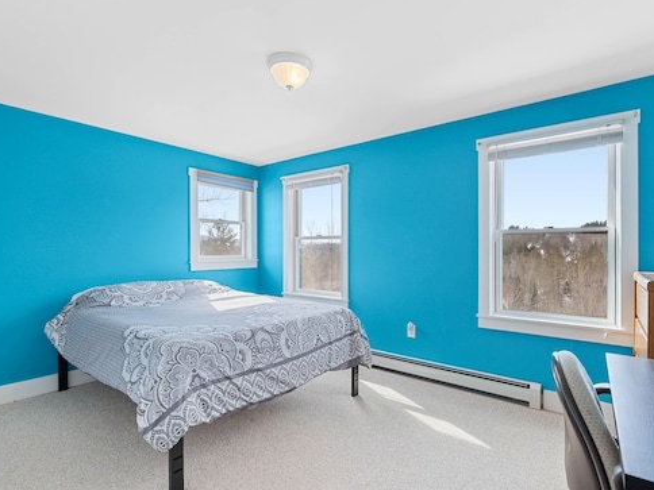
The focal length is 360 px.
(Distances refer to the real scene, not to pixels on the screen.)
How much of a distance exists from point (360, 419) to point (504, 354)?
1304 millimetres

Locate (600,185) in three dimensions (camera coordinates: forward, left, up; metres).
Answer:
(2.48, -2.00, 0.43)

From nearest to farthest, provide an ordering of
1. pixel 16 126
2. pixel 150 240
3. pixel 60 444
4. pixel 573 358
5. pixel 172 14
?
pixel 573 358 → pixel 172 14 → pixel 60 444 → pixel 16 126 → pixel 150 240

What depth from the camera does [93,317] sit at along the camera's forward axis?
8.75 feet

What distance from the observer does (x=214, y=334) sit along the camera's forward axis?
6.79 ft

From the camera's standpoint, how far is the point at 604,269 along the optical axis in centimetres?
246

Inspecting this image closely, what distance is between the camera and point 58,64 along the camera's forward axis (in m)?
2.31

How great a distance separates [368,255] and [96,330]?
2.42 meters

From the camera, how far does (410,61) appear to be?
86.2 inches

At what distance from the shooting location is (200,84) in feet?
8.37

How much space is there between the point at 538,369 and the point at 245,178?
3840mm

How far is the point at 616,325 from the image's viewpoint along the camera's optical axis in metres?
2.36

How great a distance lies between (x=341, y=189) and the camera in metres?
4.03

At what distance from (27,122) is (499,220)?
399 cm

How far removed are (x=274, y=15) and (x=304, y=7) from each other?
16 centimetres

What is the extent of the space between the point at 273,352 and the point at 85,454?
1223mm

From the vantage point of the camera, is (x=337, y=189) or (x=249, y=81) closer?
(x=249, y=81)

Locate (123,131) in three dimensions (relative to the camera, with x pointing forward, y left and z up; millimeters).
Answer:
(3597, 1955, 1097)

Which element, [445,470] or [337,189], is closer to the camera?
[445,470]

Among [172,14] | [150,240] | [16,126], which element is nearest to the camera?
[172,14]

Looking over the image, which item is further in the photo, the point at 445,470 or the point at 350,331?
the point at 350,331

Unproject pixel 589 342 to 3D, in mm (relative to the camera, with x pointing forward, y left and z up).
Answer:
(2434, -1890, -699)

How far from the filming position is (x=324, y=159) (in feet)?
13.6
